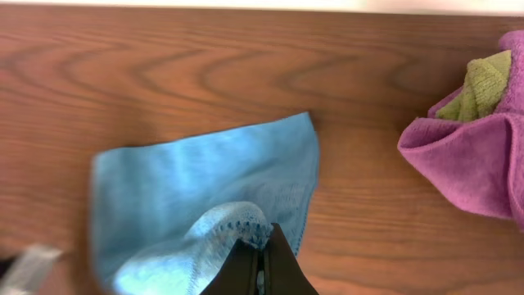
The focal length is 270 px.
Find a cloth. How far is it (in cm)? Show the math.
Pixel: (193, 192)
Edge pixels: (92, 233), (313, 191)
Size in pixels = sqrt((313 - 92)^2 + (233 - 191)^2) = 225 px
Physical size ≈ 26.8 cm
Distance = focal length * physical size / size in pixels = 270 * 26.8 / 225 = 32.2 cm
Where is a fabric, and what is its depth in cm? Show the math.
Pixel: (473, 105)
Edge pixels: (459, 120), (503, 52)
Size in pixels = sqrt((503 - 459)^2 + (120 - 52)^2) = 81 px
Physical size ≈ 7.3 cm
Distance = focal length * physical size / size in pixels = 270 * 7.3 / 81 = 24.3 cm
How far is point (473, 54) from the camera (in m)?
0.323
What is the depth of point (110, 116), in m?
0.348
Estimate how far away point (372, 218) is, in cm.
29.3
